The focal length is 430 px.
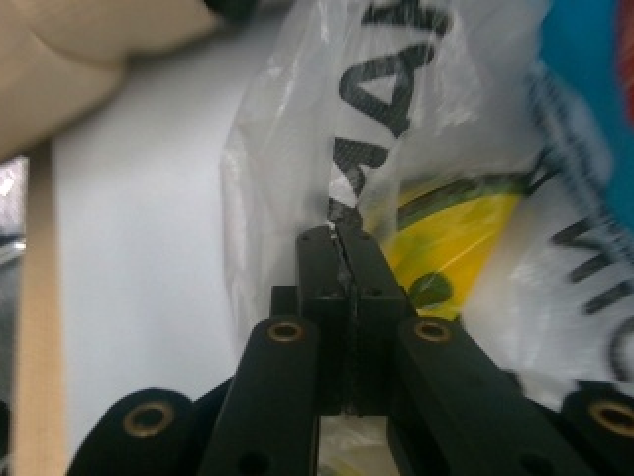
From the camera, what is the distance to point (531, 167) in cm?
13.2

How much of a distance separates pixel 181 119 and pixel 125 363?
0.316 feet

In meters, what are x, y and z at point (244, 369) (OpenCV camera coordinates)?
(-0.011, 0.019, 0.063)

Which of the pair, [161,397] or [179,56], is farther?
[179,56]

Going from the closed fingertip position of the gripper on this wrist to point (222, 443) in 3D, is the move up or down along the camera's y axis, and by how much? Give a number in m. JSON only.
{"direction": "down", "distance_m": 0.018}

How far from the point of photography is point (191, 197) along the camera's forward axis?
0.482 ft

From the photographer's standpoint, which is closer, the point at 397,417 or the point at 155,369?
the point at 397,417

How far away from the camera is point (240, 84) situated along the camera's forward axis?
0.172 m

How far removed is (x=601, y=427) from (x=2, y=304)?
113.1 cm

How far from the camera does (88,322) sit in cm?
12.9

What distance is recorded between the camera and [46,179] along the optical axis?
17.0cm

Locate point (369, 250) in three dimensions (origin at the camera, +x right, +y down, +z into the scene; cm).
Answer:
(1.1, 0.3, 9.5)

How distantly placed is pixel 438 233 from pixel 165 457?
0.296 feet

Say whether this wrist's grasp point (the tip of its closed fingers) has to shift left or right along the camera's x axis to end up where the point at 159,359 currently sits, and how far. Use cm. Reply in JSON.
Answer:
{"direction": "left", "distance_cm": 4.7}

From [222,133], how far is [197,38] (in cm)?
6.2

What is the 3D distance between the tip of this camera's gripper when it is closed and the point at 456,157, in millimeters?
49

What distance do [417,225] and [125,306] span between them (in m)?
0.090

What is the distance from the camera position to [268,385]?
0.059 m

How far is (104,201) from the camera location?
15.4cm

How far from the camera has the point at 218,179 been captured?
0.474 feet

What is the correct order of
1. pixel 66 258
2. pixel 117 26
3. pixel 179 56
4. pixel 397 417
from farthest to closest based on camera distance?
pixel 179 56, pixel 117 26, pixel 66 258, pixel 397 417

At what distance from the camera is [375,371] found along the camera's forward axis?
0.261 feet

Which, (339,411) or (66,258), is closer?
(339,411)

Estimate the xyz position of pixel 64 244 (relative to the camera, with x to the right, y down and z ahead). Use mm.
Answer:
(-89, 2, 147)

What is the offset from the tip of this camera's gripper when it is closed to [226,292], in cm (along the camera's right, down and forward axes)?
(-2.7, 0.8, 0.0)

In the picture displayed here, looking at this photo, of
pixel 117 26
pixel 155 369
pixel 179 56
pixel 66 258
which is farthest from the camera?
pixel 179 56

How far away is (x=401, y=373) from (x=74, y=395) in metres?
0.097
